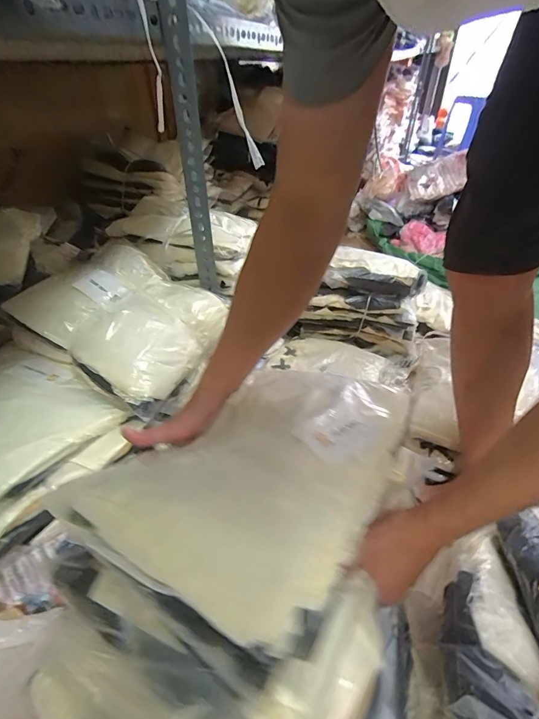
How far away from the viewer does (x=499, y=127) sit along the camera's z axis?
45.1 cm

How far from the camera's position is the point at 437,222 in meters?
1.642

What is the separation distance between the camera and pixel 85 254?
3.699 ft

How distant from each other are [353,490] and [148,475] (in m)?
0.179

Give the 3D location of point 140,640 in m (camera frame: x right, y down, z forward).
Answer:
(-0.096, 0.208, 0.268)

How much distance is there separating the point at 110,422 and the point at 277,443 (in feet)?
1.054

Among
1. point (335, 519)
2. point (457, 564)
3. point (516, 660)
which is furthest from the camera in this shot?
point (457, 564)

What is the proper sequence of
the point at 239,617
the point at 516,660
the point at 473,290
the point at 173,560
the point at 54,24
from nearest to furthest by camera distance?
the point at 239,617
the point at 173,560
the point at 516,660
the point at 54,24
the point at 473,290

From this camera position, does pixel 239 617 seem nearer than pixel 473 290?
Yes

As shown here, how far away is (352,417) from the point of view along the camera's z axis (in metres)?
0.379

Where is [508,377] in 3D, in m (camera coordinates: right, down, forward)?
(0.362, 0.027, 0.542)

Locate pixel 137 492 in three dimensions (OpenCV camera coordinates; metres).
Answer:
(-0.110, 0.111, 0.303)

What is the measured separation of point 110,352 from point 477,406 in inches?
22.59

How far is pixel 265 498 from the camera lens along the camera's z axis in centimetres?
28.5

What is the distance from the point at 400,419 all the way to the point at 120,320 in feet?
1.467

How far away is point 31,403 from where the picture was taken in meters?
0.536

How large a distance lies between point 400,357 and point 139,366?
0.735 meters

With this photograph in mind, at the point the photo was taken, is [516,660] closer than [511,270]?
Yes

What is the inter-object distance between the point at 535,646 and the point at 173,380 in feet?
1.720

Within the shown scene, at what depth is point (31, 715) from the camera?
36.0 centimetres

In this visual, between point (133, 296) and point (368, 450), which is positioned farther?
point (133, 296)

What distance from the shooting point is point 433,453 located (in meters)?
0.709

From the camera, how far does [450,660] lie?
0.317 meters
